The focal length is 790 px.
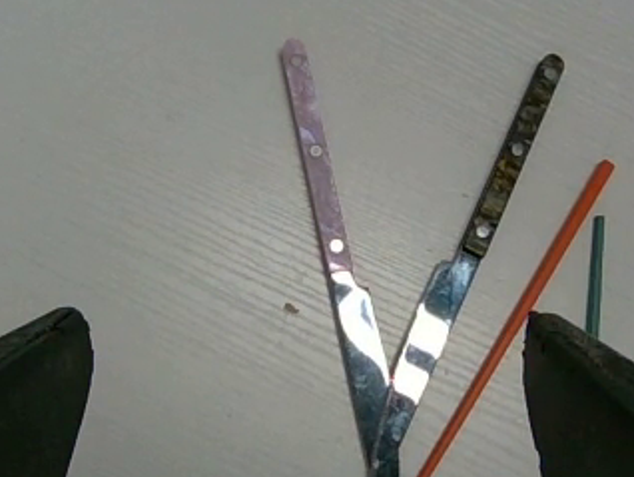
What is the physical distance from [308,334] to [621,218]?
0.17m

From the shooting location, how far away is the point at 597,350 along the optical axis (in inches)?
4.59

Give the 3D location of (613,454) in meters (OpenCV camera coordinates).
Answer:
(0.038, 0.028, 0.100)

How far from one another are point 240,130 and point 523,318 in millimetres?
161

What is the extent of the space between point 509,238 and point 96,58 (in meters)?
0.21

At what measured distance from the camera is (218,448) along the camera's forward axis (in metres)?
0.34

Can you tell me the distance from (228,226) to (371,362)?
9.0 centimetres

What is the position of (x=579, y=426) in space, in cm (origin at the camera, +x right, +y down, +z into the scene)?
(3.8, 2.7, 11.3)

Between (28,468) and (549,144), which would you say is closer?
(28,468)

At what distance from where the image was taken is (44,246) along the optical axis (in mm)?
350

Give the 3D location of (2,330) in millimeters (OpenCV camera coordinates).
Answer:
(-136, 40, 340)

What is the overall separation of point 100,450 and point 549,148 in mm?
256

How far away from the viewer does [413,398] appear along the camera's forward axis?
1.156ft

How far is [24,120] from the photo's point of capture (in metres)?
0.36

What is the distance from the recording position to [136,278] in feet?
1.15

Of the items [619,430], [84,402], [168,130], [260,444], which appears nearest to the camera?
[619,430]

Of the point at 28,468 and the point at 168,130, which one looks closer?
the point at 28,468

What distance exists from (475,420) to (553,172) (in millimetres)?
129

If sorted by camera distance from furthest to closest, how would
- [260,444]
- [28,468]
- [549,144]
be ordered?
[549,144] → [260,444] → [28,468]

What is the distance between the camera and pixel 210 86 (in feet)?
1.23

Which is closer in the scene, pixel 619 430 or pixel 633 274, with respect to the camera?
pixel 619 430

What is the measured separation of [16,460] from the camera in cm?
11.6

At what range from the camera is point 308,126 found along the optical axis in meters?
0.37
